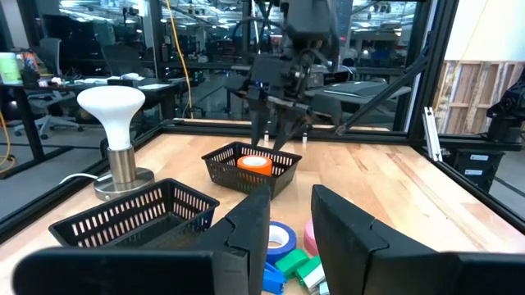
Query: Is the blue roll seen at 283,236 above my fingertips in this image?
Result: No
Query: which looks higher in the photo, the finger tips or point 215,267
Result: The finger tips
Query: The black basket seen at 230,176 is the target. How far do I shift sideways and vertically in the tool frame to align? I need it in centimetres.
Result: Left 7.2 centimetres, down 15.1 centimetres
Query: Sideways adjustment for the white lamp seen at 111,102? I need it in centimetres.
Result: Left 24.1 centimetres
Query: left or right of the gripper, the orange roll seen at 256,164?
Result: Left
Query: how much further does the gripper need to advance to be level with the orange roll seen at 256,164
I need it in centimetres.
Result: 35.0 centimetres
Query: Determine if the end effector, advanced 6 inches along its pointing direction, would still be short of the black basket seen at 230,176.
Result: Yes
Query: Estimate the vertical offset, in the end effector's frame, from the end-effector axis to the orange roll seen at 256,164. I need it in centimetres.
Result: Down 13.3 centimetres
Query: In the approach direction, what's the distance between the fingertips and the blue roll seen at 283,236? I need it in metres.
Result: 0.190 metres
